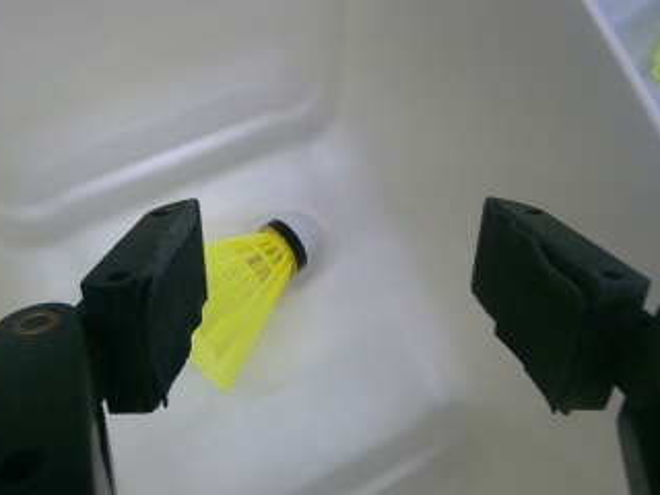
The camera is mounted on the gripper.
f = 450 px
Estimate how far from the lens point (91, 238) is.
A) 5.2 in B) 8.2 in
B
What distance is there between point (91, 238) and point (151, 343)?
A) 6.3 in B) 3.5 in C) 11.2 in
A
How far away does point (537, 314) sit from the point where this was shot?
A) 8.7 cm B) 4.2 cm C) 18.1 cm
A
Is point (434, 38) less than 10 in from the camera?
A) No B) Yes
B
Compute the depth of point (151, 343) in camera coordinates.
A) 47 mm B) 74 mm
B
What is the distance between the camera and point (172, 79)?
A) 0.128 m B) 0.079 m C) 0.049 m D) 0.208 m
D
